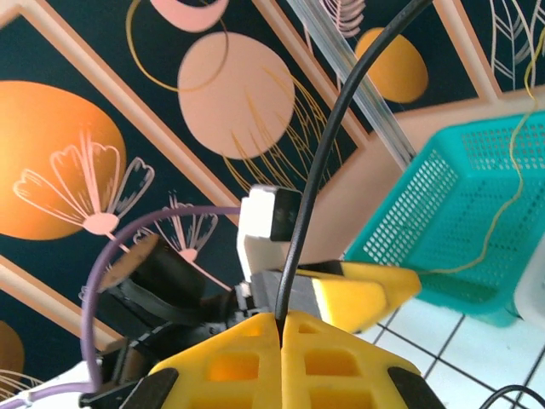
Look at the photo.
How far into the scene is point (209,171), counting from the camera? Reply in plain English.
0.686 meters, roughly.
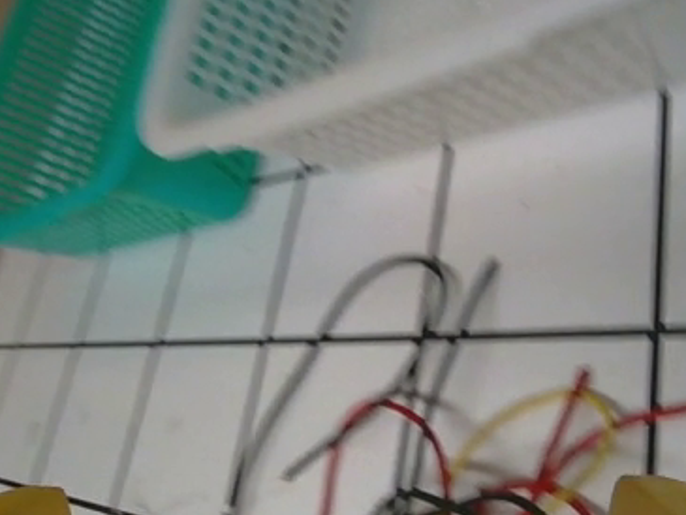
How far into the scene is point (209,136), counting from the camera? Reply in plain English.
0.298 meters, roughly.
